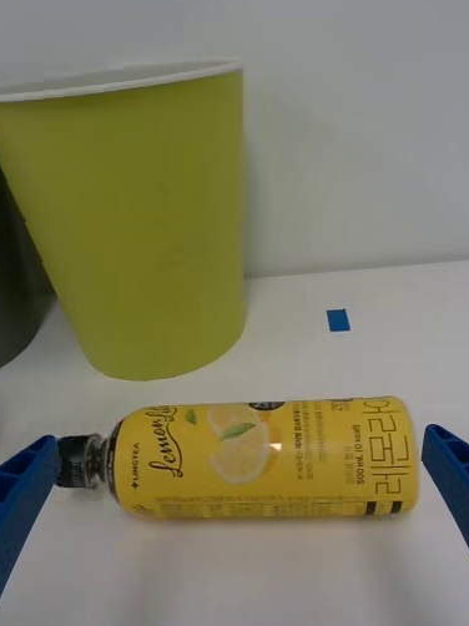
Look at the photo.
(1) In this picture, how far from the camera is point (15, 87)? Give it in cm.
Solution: 40.1
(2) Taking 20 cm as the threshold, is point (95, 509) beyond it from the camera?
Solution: yes
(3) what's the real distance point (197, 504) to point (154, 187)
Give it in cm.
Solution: 19.6
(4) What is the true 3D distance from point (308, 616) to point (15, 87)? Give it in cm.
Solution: 43.2
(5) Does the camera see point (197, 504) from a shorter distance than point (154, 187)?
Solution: yes
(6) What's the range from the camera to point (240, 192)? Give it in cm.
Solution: 39.0
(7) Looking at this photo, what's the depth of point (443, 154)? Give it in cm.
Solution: 48.6
